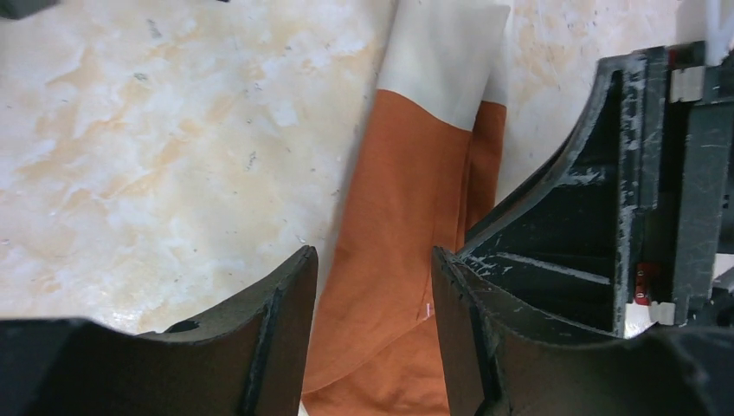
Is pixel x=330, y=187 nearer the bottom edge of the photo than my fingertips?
No.
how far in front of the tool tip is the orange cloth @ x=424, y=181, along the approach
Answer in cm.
6.8 cm.
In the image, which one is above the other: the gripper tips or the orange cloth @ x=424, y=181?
The orange cloth @ x=424, y=181.
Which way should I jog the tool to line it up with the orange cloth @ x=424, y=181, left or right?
Right.
